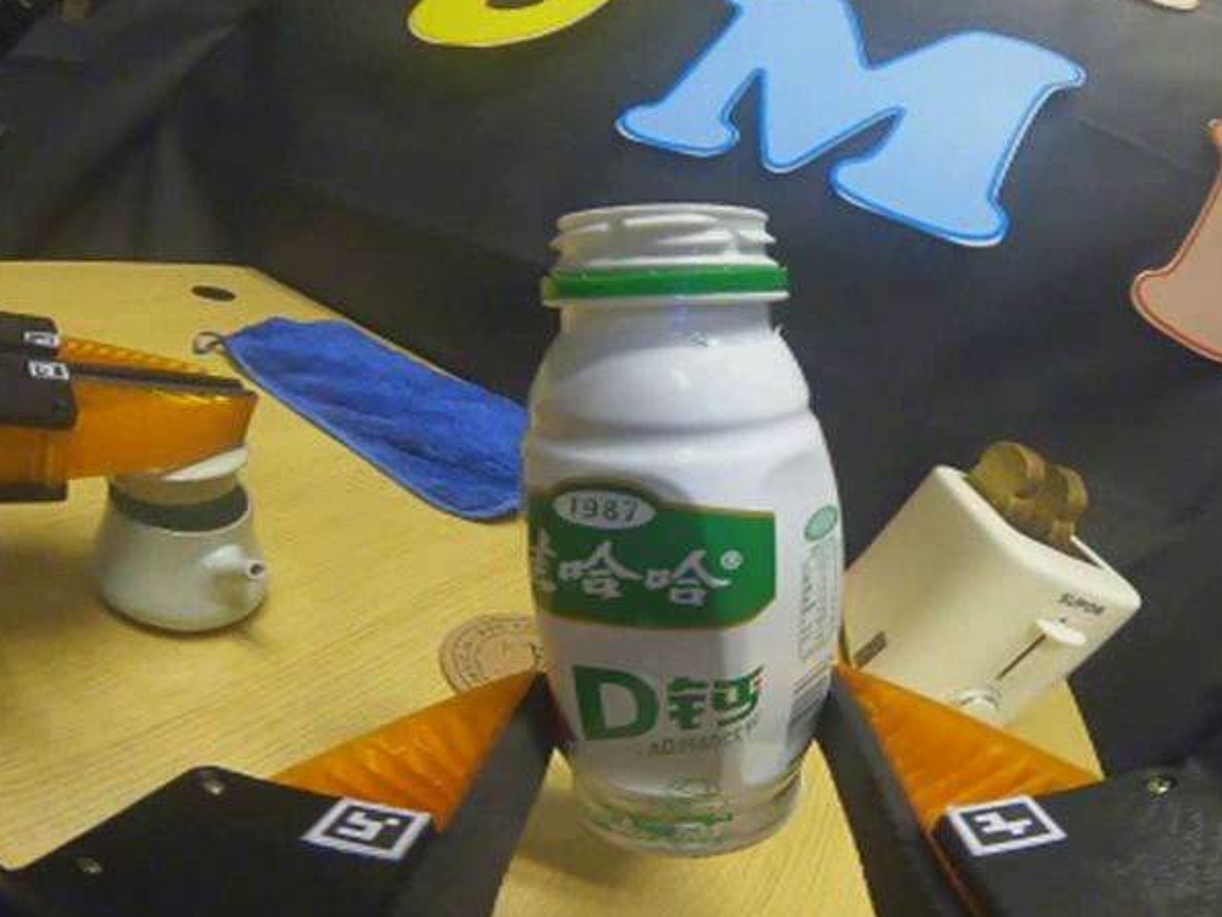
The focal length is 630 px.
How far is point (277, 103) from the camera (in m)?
0.543
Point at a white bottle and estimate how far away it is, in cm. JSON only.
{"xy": [673, 511], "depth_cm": 9.5}
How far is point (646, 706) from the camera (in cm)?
10.9
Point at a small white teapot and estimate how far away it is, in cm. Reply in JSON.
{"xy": [175, 563], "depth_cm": 18.1}
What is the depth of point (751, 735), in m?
0.112
